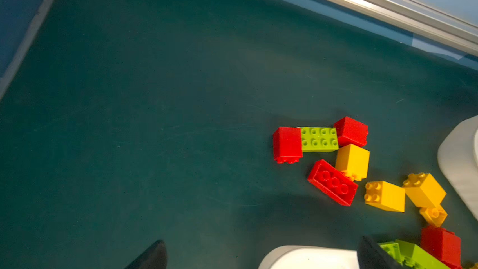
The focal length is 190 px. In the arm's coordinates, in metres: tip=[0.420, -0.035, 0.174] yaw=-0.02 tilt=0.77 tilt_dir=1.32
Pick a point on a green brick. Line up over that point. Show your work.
Green brick: at (424, 259)
Going straight down, the gripper lands at: (233, 211)
Offset right in the picture ≈ 0.258 m
Offset up in the picture ≈ -0.060 m
Picture right, in the arm's axes = (cos(yaw), sin(yaw)) = (cos(-0.02), sin(-0.02)) = (1.000, -0.020)
Picture up, in the arm's axes = (-sin(yaw), cos(yaw)) = (0.020, 1.000)
Move = offset right · picture right + offset up · picture up = 0.258 · (1.000, -0.020) + (-0.060) · (0.020, 1.000) = (0.257, -0.065) m
Target = tip + move = (0.420, -0.035) + (0.257, -0.065) = (0.677, -0.100) m
Distance to move = √(0.257² + (-0.065)²) = 0.265 m
Lined up before moving (within 0.02 m)? 0.265 ≥ 0.02, so no
